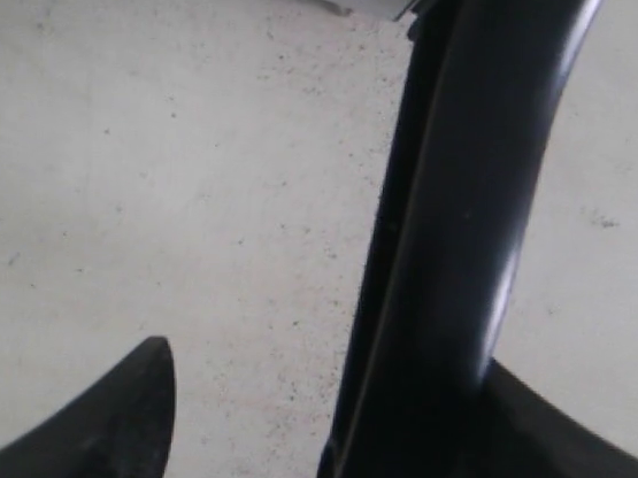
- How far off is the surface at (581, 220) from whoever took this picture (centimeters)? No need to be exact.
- The distance between the lens and the surface at (581, 220) is 16 centimeters.
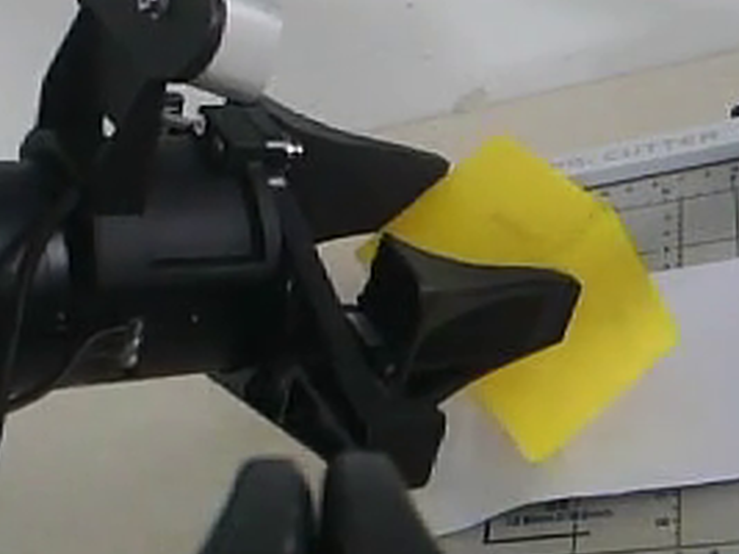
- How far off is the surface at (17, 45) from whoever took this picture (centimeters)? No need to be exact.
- The distance between the lens and the surface at (17, 45) is 77 centimeters.
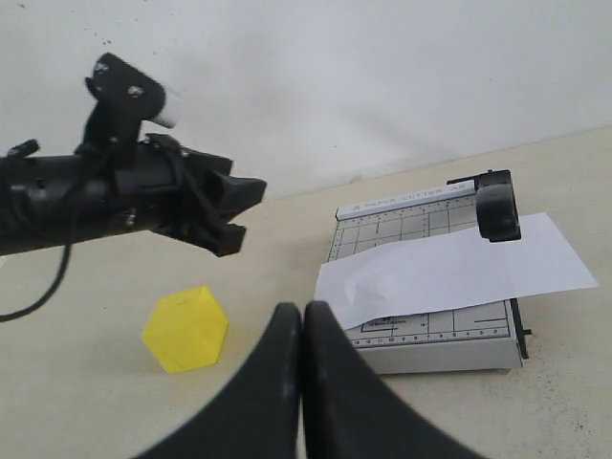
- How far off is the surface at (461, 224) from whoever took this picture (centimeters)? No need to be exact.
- The distance between the lens and the surface at (461, 224) is 48 centimeters.
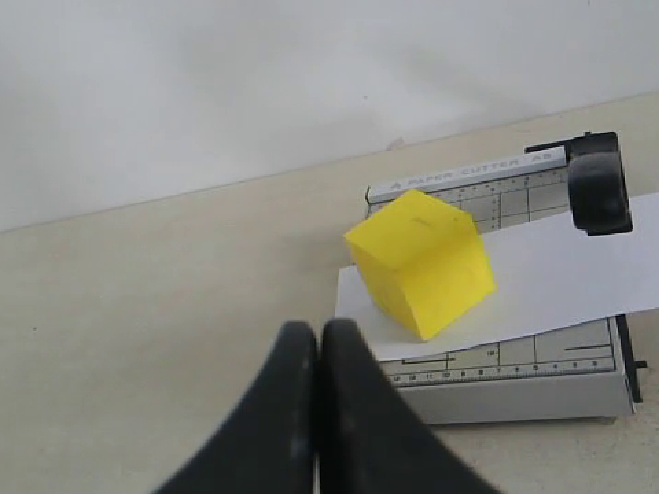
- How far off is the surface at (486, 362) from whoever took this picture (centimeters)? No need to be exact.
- The distance between the lens and the surface at (486, 362) is 39 centimeters.
